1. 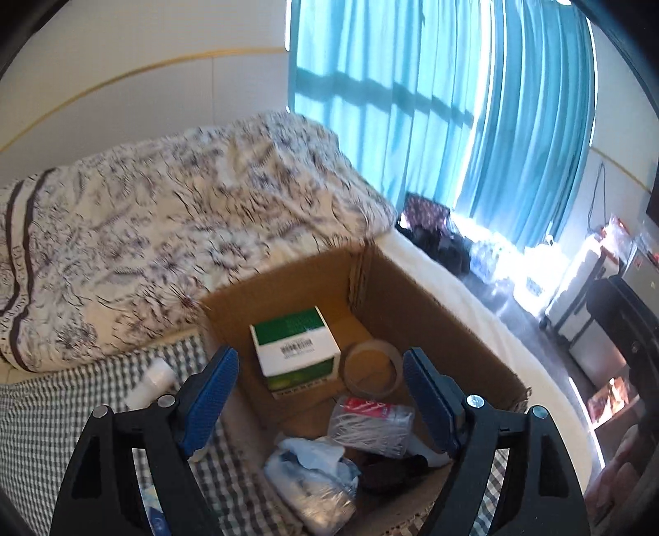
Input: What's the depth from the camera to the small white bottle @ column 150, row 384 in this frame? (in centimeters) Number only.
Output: 28.8
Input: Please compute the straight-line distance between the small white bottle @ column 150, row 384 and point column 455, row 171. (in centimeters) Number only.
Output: 221.8
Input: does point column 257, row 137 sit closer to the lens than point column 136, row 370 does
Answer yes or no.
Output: no
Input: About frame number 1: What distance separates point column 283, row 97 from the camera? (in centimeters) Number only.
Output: 90.3
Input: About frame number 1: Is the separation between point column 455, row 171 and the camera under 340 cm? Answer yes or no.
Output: yes
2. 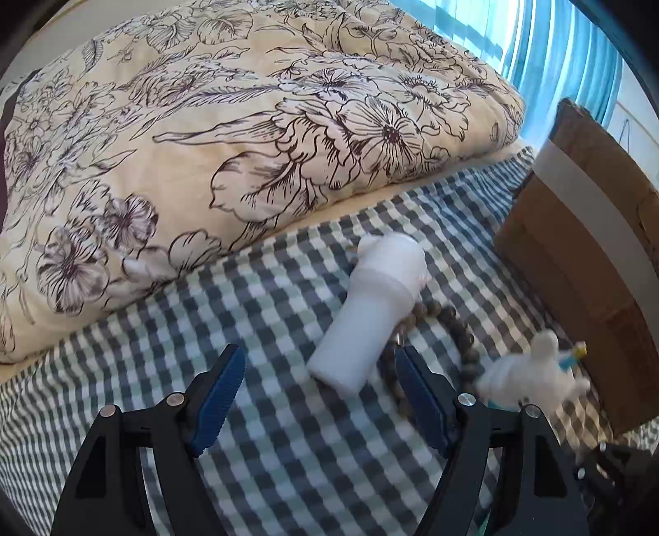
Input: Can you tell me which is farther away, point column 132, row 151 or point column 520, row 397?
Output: point column 132, row 151
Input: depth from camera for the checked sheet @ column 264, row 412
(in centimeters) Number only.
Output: 12.7
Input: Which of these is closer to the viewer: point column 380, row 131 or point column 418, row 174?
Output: point column 380, row 131
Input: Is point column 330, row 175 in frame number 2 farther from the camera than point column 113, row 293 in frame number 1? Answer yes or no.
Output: no
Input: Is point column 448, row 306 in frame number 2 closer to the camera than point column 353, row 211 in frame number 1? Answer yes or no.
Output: yes
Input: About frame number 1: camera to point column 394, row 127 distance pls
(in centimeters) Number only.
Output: 128.4
